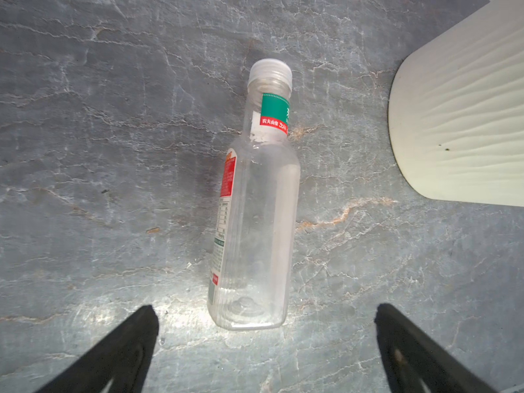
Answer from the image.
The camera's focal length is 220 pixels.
Query: The green label at [273, 115] closer than 30 cm to the fingertips?
Result: Yes
Query: From the tips of the fingers, how far forward along the approach axis is the white cap at [267, 67]? Use a full sentence.
Result: Measured along the approach axis, the fingertips are short of the white cap at [267, 67] by 15.3 cm.
Query: What is the two-direction offset between the gripper axis and the white cap at [267, 67]? Use a full sentence.
Result: Along its own axes, the gripper should go toward the white cap at [267, 67] by 0.8 cm right and 9.3 cm up.
